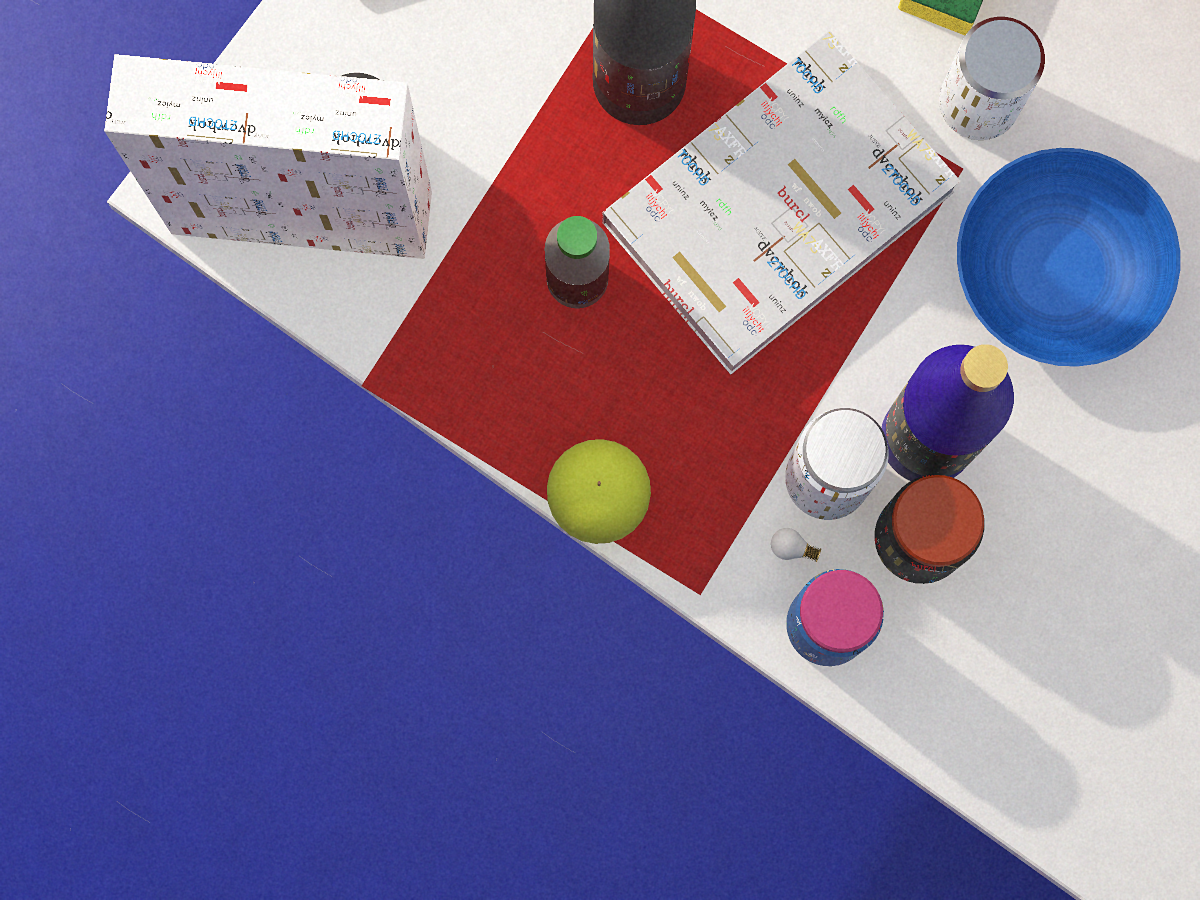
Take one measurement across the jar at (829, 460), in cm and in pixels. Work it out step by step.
True size ≈ 6.5 cm
Edges: (797, 443), (876, 484)
Apparent size = √((876 - 797)² + (484 - 443)²) = 89 px
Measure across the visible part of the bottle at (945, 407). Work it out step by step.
True size ≈ 7.3 cm
Edges: (912, 376), (985, 446)
Apparent size = √((985 - 912)² + (446 - 376)²) = 101 px
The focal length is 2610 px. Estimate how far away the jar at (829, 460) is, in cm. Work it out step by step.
Depth = focal length · true size / apparent size = 2610 · 6.5 / 89 = 190.6 cm
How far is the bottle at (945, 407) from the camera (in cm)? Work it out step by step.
Depth = focal length · true size / apparent size = 2610 · 7.3 / 101 = 188.6 cm
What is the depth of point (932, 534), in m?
1.949
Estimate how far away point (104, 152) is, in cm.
293.4
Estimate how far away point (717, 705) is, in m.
2.841
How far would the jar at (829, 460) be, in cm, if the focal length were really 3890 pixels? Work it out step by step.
Depth = focal length · true size / apparent size = 3890 · 6.5 / 89 = 284.1 cm
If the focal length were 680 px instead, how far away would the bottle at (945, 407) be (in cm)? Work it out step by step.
Depth = focal length · true size / apparent size = 680 · 7.3 / 101 = 49.1 cm
